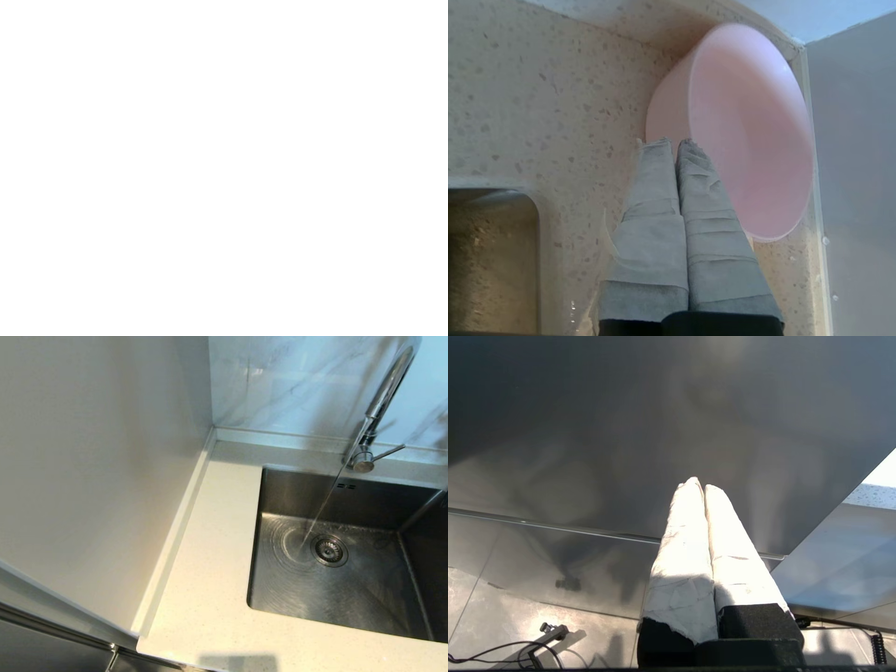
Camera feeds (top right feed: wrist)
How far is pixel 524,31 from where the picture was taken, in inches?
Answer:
6.2 in
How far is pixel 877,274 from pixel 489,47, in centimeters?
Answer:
27.1 cm
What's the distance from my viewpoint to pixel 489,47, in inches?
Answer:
5.7 in
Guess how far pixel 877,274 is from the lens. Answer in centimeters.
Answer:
24.0 cm
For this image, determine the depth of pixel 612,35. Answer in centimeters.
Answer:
19.6 cm
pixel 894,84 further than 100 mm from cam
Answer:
yes
